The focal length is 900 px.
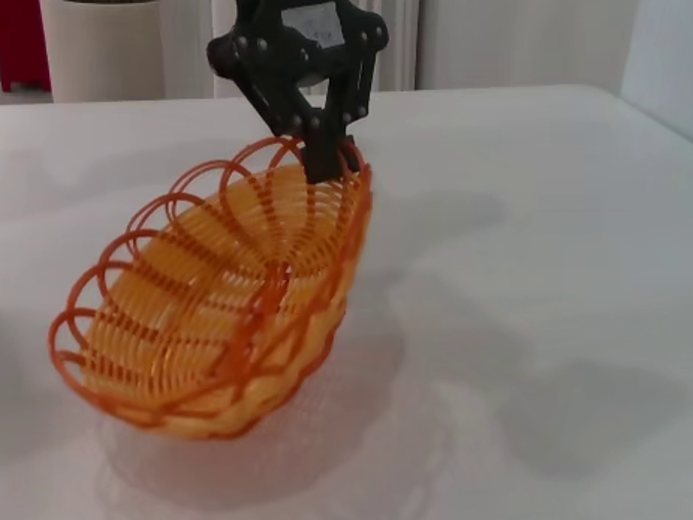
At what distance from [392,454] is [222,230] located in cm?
14.3

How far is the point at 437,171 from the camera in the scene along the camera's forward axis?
67.0cm

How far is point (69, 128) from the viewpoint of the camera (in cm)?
73.6

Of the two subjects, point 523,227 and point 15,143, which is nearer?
point 523,227

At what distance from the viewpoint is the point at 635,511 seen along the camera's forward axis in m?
0.35

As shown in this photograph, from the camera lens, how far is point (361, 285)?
1.675 feet

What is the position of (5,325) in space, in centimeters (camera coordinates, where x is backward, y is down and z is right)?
(-46.4, 3.3, -17.3)

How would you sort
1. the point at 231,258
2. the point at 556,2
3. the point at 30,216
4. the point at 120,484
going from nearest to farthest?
the point at 120,484 < the point at 231,258 < the point at 30,216 < the point at 556,2

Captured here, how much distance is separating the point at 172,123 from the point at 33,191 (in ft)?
0.53

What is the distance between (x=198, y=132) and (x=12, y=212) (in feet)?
0.62

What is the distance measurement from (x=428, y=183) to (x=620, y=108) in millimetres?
265

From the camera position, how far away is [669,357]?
0.45 metres

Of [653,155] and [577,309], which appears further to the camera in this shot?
[653,155]

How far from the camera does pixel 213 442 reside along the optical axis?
383 mm

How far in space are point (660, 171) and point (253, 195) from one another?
0.36 m

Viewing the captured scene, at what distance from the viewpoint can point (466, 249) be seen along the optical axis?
1.819 ft

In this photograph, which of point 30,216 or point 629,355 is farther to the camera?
point 30,216

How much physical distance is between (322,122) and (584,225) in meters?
0.24

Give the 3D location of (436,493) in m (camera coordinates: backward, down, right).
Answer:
(-0.357, 0.092, 0.035)

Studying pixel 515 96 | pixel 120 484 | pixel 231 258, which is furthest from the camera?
pixel 515 96

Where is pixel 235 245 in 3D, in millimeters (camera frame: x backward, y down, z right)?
(-448, -7, -55)

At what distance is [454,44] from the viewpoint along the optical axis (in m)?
1.47

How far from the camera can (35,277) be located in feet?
1.68
